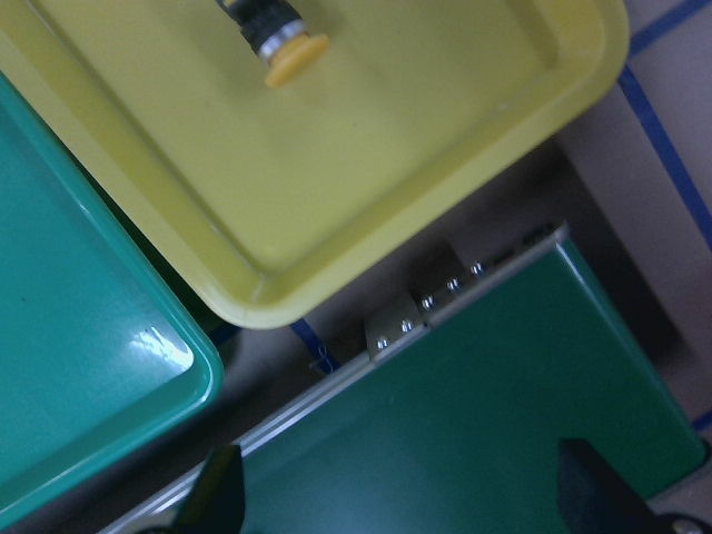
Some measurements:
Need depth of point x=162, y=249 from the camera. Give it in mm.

The depth is 273 millimeters.

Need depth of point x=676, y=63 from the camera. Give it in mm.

The depth is 285 millimeters.

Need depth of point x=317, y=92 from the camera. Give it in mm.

The depth is 283 millimeters.

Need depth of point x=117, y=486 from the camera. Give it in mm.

The depth is 342 millimeters.

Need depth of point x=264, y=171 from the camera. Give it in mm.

The depth is 293 millimeters.

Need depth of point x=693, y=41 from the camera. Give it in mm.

The depth is 283 millimeters.

